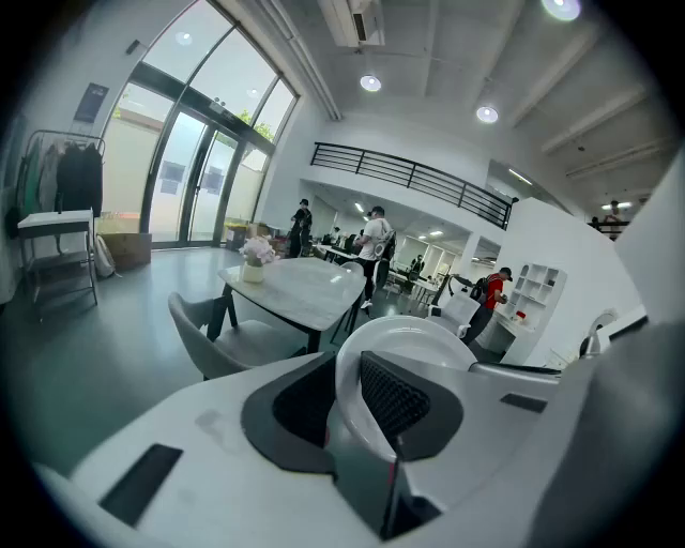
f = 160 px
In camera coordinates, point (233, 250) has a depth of 126.0 in.
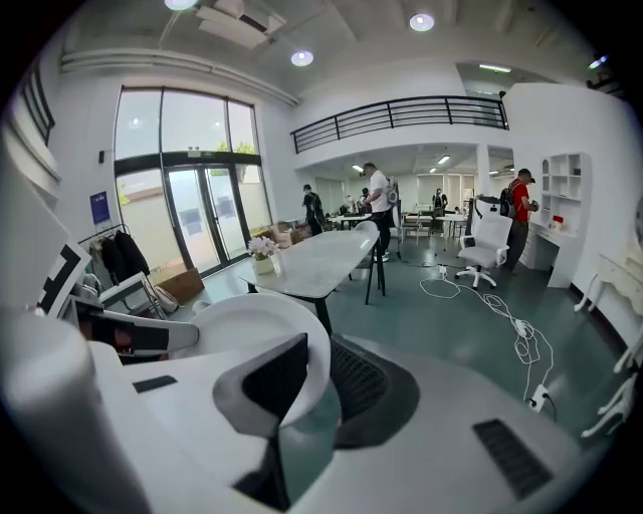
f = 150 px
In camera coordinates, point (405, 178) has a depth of 227.0 in.
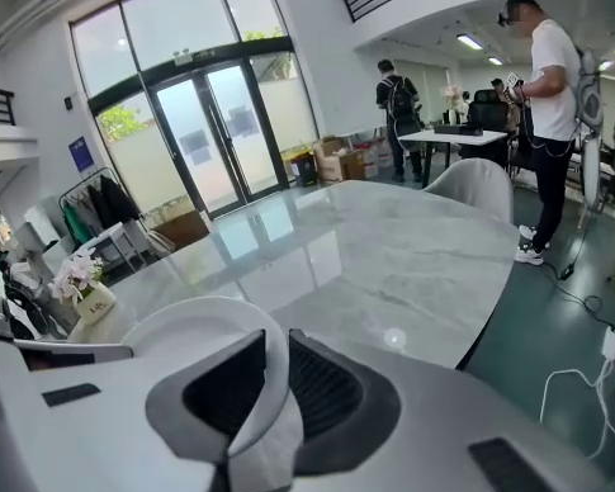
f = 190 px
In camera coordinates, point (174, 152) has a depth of 90.5 in.
